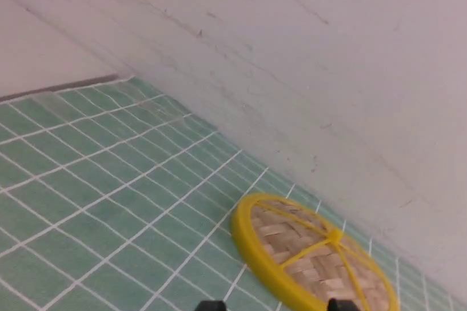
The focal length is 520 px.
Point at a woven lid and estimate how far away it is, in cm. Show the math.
Position in the image: (317, 255)
Endpoints: (248, 211), (390, 308)
Apparent size = √((390 − 248)² + (308 − 211)²) = 172 px
Physical size ≈ 19.7 cm
Distance from the camera = focal length × physical size / apparent size = 520 × 19.7 / 172 = 59.6 cm
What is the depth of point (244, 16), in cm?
75.5
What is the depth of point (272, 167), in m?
0.816
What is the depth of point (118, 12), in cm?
79.6
